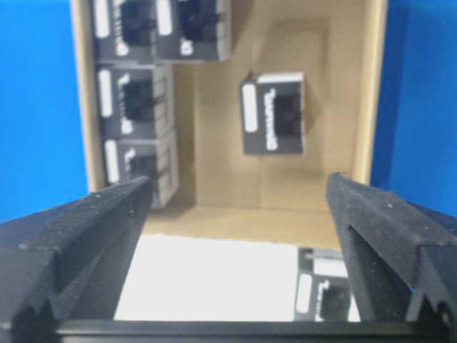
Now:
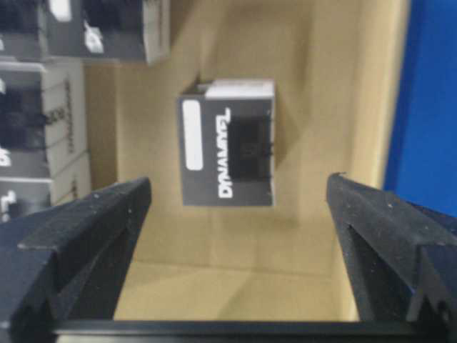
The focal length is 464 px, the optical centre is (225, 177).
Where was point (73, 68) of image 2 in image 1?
[167, 69]
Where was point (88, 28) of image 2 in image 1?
[184, 41]
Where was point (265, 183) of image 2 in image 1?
[298, 138]
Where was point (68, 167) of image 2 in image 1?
[165, 135]
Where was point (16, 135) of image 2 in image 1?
[136, 112]
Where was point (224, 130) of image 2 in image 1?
[271, 103]
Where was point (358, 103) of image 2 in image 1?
[362, 84]
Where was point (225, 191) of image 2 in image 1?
[271, 144]
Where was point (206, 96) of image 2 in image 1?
[258, 81]
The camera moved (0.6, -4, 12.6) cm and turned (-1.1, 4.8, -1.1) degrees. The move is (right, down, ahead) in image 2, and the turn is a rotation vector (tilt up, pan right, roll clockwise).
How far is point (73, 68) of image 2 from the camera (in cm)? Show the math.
Same point in image 1: (167, 69)
Lens distortion: small
With the camera's turn undone = (167, 69) rotated by (1.1, -4.8, 1.1) degrees = (129, 56)
Parallax in x = 129 - 73 = 56 px
Pixels from centre = 129 - 225 = -96 px
Depth = (focal length × move right - pixels from centre × move ahead) / parallax = (464 × 0.6 - (-96) × 12.6) / 56 = (278.4 - (-1209.6)) / 56 = 1488 / 56 = 26.6 cm
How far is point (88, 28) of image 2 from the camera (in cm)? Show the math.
Same point in image 1: (184, 41)
Lens distortion: small
With the camera's turn undone = (184, 41) rotated by (1.1, -4.8, 1.1) degrees = (147, 29)
Parallax in x = 147 - 88 = 59 px
Pixels from centre = 147 - 225 = -78 px
Depth = (focal length × move right - pixels from centre × move ahead) / parallax = (464 × 0.6 - (-78) × 12.6) / 59 = (278.4 - (-982.8)) / 59 = 1261.2 / 59 = 21.4 cm
